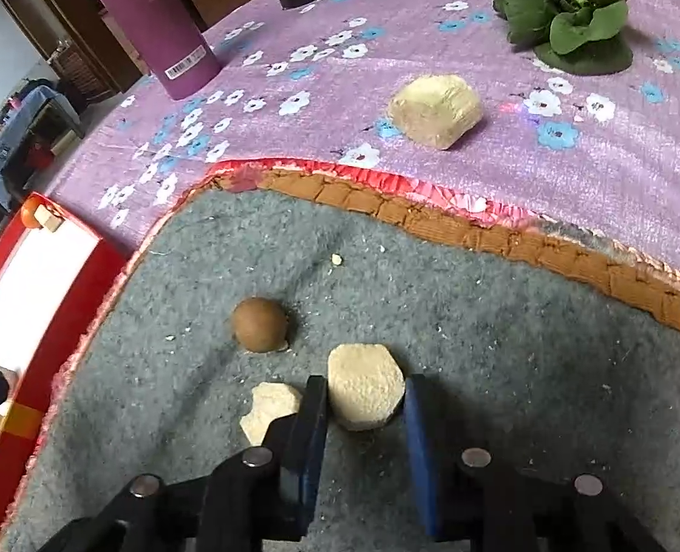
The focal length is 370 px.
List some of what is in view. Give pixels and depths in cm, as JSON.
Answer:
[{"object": "brown round fruit", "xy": [260, 324], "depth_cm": 13.6}, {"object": "pale chunk", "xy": [366, 393], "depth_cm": 11.5}, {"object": "grey mat", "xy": [550, 380], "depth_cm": 10.7}]

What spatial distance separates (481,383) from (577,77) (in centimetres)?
19.8

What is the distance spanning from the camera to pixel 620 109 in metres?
0.152

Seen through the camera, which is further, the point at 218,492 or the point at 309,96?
the point at 309,96

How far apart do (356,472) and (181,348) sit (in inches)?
3.88

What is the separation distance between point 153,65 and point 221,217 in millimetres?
239

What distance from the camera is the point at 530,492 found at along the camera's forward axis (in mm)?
66

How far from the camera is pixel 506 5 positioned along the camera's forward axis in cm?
17.7

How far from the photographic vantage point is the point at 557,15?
0.172 m

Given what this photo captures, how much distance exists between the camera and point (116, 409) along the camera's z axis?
15.9 centimetres

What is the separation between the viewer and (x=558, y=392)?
0.342 ft

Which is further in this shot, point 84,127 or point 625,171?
point 84,127

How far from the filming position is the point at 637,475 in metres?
0.080

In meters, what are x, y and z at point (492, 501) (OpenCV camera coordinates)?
(0.030, 0.045, 0.060)

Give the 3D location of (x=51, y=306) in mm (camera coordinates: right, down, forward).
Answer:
(-226, 20, 227)

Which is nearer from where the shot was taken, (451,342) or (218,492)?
(218,492)

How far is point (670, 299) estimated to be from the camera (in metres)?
0.095

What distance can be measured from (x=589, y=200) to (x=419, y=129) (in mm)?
88
